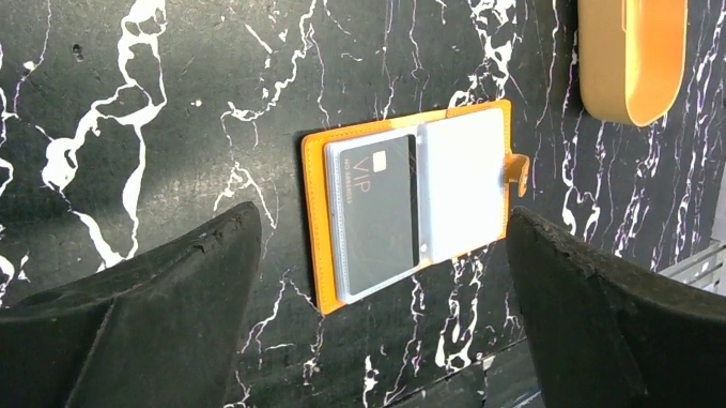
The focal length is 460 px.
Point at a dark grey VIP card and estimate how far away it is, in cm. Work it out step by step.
Location: (376, 239)
Edges: (372, 142), (376, 285)
Span in the image = √((376 − 372)² + (285 − 142)²) = 143 px
Physical span ≈ 8.6 cm
Depth = focal length × physical span ÷ span in the image = 460 × 8.6 ÷ 143 = 27.7 cm
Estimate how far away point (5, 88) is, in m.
0.166
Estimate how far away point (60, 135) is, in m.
0.178
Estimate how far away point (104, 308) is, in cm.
6.9
